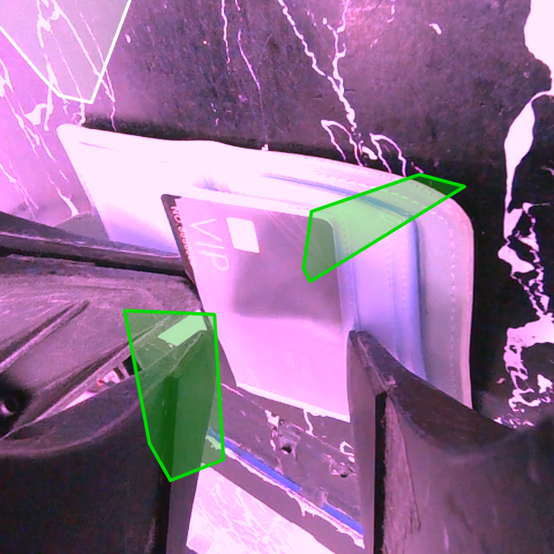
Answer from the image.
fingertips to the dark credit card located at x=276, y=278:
0.8 inches.
